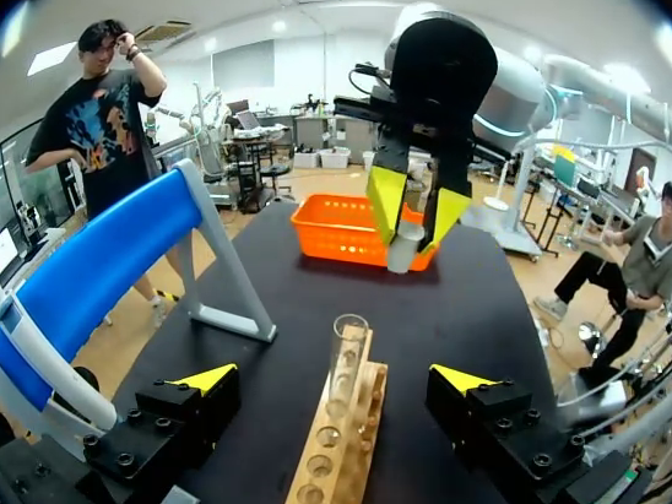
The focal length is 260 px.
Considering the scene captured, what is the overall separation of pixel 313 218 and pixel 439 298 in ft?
1.113

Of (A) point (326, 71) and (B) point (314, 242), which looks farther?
(A) point (326, 71)

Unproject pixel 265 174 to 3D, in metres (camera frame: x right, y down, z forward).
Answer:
(-0.688, -0.772, 2.433)

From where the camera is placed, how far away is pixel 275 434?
0.253m

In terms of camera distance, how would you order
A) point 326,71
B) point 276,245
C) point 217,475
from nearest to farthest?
point 217,475 < point 276,245 < point 326,71

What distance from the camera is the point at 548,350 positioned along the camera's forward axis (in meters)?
1.098

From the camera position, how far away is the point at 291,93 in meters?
4.604

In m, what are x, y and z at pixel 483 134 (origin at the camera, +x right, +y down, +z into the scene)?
(0.186, -0.153, 0.267)

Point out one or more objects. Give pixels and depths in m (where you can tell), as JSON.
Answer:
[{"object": "tube", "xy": [346, 356]}, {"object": "small grey stopper", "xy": [402, 249], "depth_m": 0.139}]

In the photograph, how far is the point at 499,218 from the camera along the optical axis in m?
2.300

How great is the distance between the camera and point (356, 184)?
10.279ft

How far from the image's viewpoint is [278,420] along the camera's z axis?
271 mm

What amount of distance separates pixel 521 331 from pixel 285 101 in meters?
5.624

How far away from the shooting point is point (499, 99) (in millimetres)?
213

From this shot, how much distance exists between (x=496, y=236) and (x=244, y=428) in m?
2.365

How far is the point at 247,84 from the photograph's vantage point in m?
4.615

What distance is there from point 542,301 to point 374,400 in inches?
71.69

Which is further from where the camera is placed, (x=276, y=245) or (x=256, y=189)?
(x=256, y=189)
